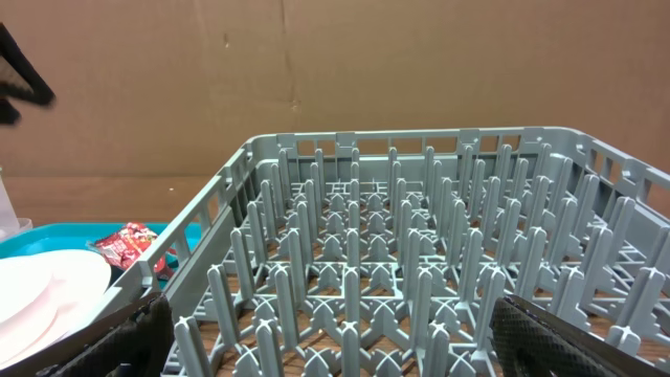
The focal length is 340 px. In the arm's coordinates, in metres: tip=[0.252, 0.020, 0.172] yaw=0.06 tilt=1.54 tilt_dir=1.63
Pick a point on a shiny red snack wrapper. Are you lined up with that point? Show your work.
Shiny red snack wrapper: pixel (121, 246)
Where the gripper would land if it went straight down: below the image
Error right in the image ≈ -0.265 m
Error up in the image ≈ 0.262 m
Image right, in the arm's axes = (cos(yaw), sin(yaw)) = (cos(0.06), sin(0.06)) = (0.998, 0.060)
Image up, in the arm's axes = (-sin(yaw), cos(yaw)) = (-0.060, 0.998)
Move = error right × image right + error up × image up = -0.265 × (0.998, 0.060) + 0.262 × (-0.060, 0.998) = (-0.280, 0.246) m
Goal = tip + move = (0.252, 0.020) + (-0.280, 0.246) = (-0.028, 0.266) m
Length of the move = √((-0.280)² + 0.246²) = 0.373 m
Lined up (within 0.02 m)? 0.373 ≥ 0.02, so no
